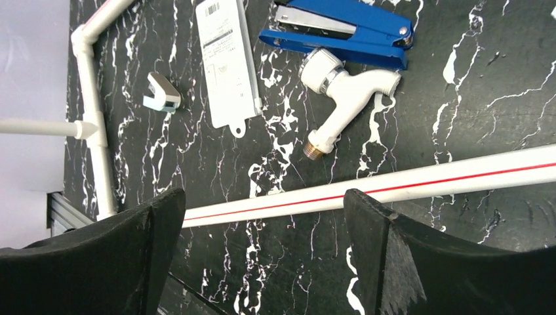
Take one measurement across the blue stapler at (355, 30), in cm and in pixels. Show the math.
True size: about 13.7 cm
Opposite edges: (275, 16), (412, 41)
Size in pixels = sqrt((412 - 275)^2 + (41 - 16)^2) = 139 px
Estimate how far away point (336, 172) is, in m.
0.29
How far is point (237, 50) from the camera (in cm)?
34.9
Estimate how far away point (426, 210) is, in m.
0.25
